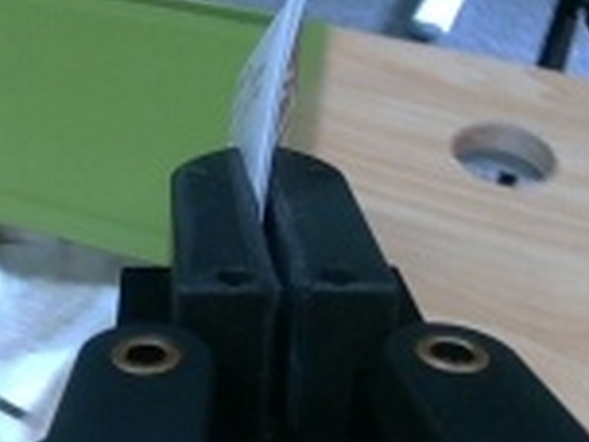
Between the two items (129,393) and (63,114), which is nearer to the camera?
(129,393)

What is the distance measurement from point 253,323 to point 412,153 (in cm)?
36.2

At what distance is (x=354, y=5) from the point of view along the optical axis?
161.2cm

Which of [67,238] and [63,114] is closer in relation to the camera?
[67,238]

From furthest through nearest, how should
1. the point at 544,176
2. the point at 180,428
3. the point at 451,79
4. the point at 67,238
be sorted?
the point at 451,79 > the point at 544,176 > the point at 67,238 > the point at 180,428

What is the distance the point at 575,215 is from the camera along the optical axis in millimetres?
410

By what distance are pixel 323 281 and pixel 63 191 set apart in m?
0.15

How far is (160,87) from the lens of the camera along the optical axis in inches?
10.04

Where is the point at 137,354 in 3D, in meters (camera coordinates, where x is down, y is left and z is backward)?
(0.012, 0.014, -0.074)

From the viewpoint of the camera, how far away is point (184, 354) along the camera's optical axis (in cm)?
7.3

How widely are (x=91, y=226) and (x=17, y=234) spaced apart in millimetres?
54

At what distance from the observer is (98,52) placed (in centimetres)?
26.7

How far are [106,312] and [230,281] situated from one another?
0.16 m

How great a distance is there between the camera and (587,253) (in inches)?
15.46

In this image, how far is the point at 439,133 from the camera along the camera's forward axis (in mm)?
448

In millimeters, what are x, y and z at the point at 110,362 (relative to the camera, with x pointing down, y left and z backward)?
(12, 16, -71)

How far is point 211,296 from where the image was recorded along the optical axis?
0.08 m
